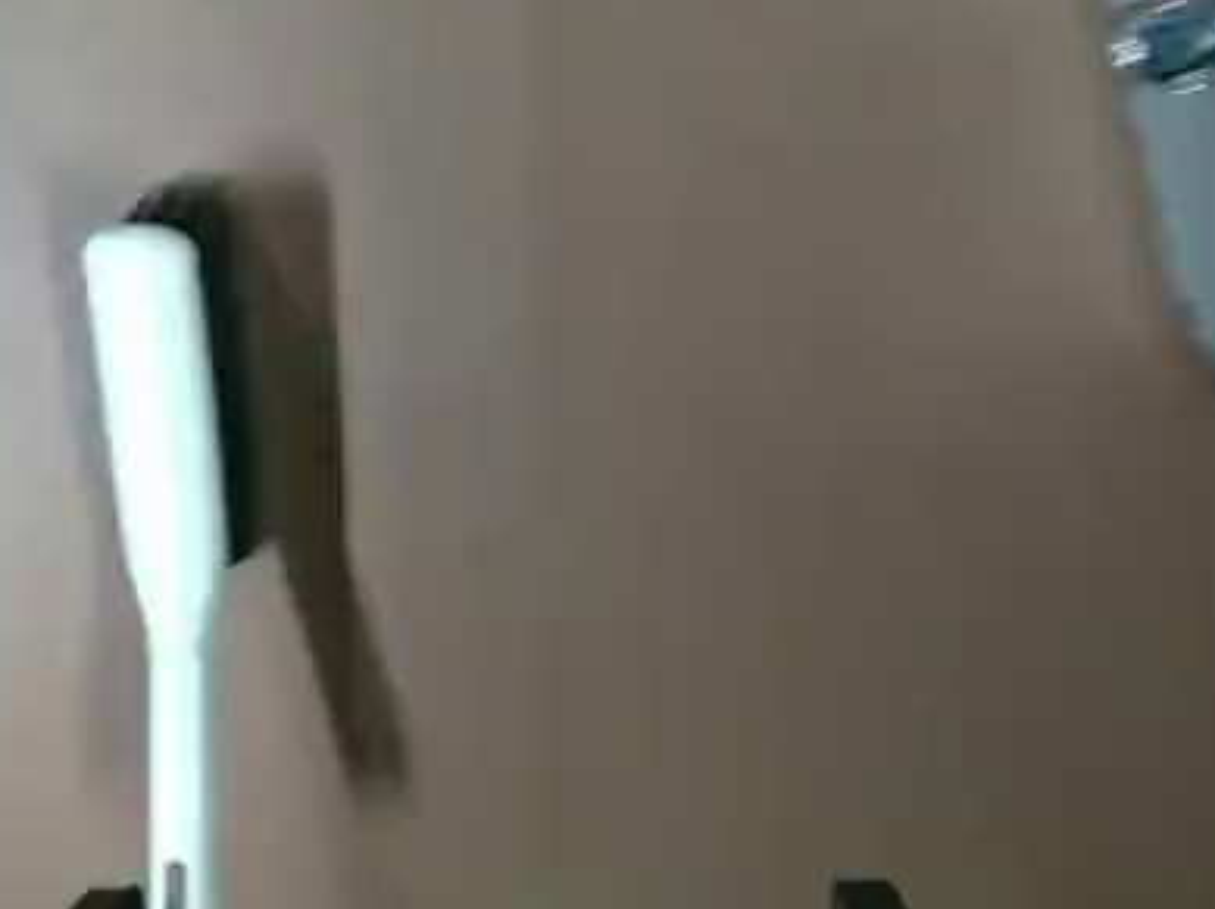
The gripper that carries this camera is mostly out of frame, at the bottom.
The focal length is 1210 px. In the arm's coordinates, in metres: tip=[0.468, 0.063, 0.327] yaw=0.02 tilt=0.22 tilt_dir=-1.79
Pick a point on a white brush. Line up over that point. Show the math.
White brush: at (142, 267)
Spot straight below the gripper: (590, 342)
Offset right in the picture ≈ -0.151 m
Offset up in the picture ≈ 0.038 m
Picture right, in the arm's axes = (cos(yaw), sin(yaw)) = (cos(0.02), sin(0.02)) = (1.000, 0.020)
Picture up, in the arm's axes = (-sin(yaw), cos(yaw)) = (-0.020, 1.000)
Move = offset right × picture right + offset up × picture up = -0.151 × (1.000, 0.020) + 0.038 × (-0.020, 1.000) = (-0.152, 0.035) m
Target = tip + move = (0.468, 0.063) + (-0.152, 0.035) = (0.316, 0.098) m
Distance to move = √((-0.152)² + 0.035²) = 0.156 m
Already lined up (within 0.02 m)? 0.156 ≥ 0.02, so no
